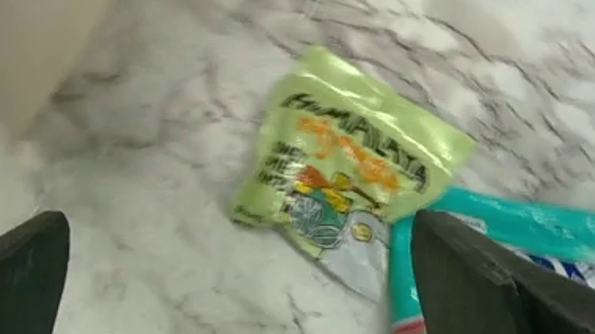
<question>In this image, is the yellow-green packet @ <347, 160> less than 6.1 centimetres from the tips of the fingers? True or false?</question>
<answer>false</answer>
